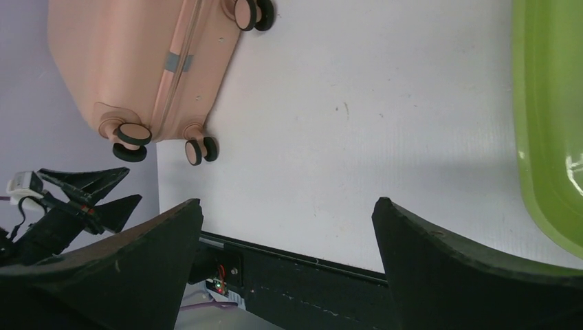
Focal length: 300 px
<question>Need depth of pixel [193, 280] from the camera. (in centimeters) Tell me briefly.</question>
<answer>It's 61.0 cm away.</answer>
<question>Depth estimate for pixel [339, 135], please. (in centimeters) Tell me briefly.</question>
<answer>43.6 cm from the camera.</answer>
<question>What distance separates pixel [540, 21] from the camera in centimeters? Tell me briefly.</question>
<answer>Pixel [540, 21] sits about 26.9 cm away.</answer>
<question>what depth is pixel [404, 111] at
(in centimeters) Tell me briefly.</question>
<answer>Pixel [404, 111] sits about 37.0 cm away.</answer>
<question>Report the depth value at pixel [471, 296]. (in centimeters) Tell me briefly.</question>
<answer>It's 7.0 cm away.</answer>
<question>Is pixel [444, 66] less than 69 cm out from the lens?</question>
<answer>yes</answer>
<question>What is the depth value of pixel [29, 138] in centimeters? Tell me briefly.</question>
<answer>Close to 67.9 cm.</answer>
